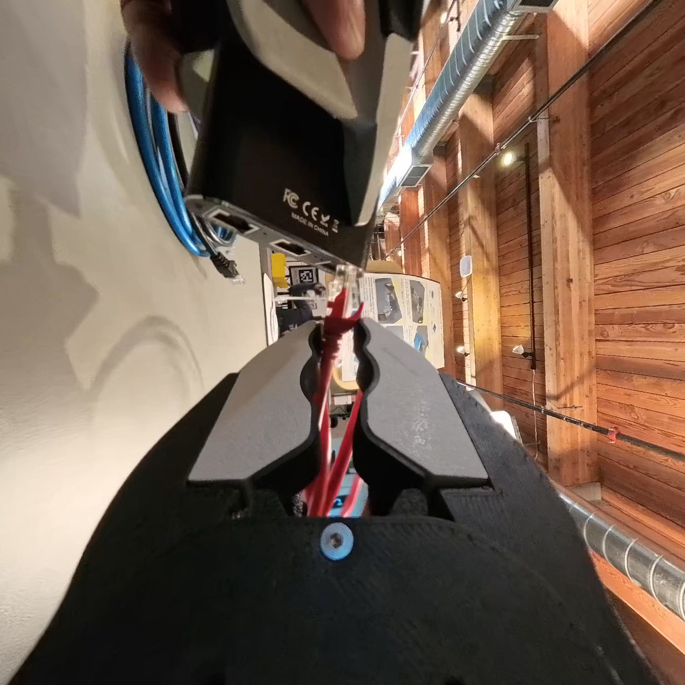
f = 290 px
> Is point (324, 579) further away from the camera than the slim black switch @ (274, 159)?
nope
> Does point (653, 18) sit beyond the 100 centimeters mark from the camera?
yep
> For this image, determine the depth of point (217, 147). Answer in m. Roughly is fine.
0.09
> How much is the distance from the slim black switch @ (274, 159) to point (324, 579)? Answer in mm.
113
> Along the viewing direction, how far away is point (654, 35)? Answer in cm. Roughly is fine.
197
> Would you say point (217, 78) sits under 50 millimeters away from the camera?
nope
